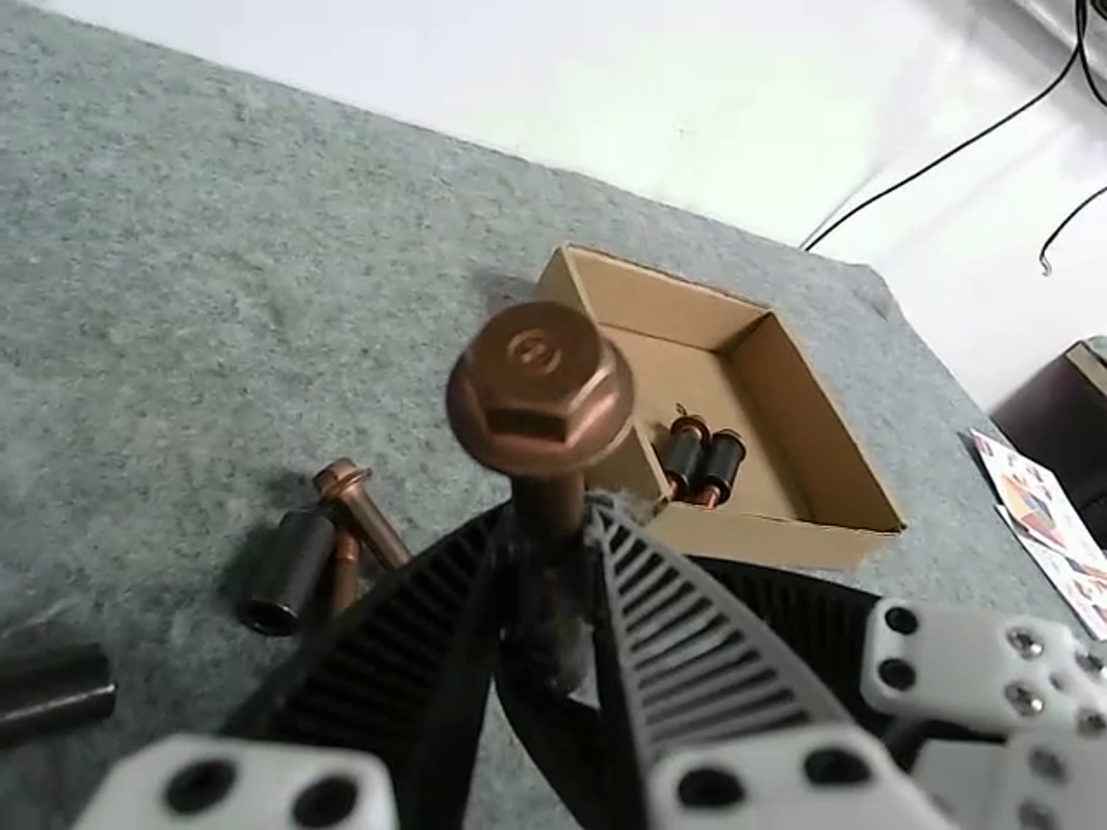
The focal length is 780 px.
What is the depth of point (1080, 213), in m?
0.805
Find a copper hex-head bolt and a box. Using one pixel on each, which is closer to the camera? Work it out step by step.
Copper hex-head bolt: pixel (540, 393), depth ≈ 8.1 cm
Box: pixel (713, 353), depth ≈ 46.9 cm
Compare the depths: 8.1 < 46.9
Closer: copper hex-head bolt
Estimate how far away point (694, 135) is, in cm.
57.2
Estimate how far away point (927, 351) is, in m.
0.679
